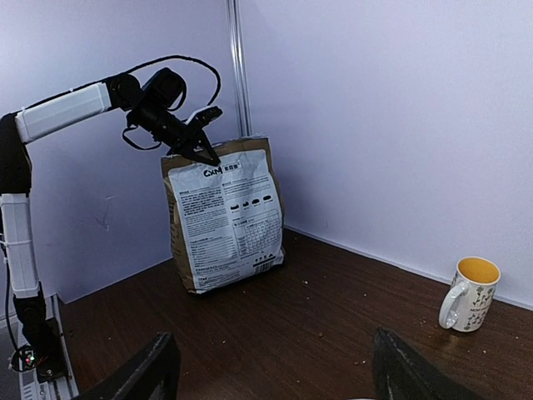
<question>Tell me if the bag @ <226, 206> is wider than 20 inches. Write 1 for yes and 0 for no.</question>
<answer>0</answer>
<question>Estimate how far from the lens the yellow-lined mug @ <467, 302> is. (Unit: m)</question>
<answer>0.376 metres</answer>
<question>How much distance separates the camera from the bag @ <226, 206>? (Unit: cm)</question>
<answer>57.3 centimetres</answer>
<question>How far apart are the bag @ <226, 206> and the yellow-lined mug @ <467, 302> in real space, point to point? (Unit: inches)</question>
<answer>19.4 inches</answer>
